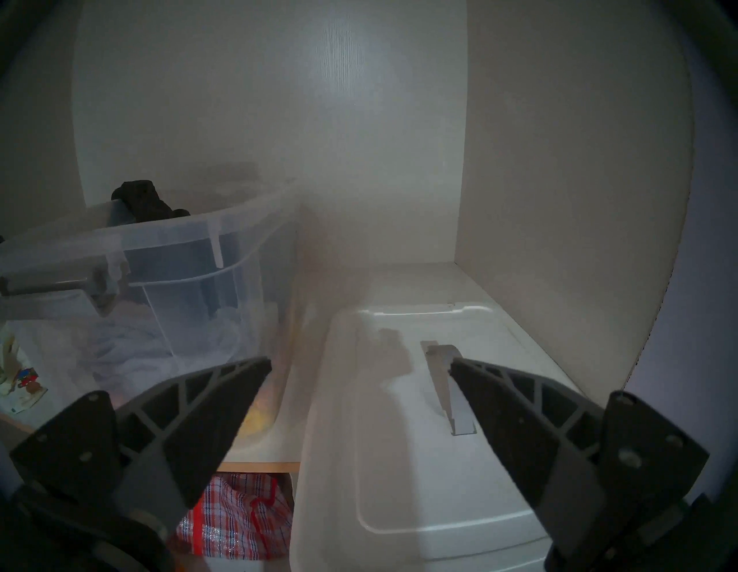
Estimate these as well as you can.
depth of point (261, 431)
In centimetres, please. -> 27.0 centimetres
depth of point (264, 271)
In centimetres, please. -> 24.9 centimetres
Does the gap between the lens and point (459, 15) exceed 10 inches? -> yes
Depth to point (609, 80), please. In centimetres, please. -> 22.6 centimetres
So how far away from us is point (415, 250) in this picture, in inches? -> 28.3 inches
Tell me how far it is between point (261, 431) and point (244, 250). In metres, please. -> 0.191 metres
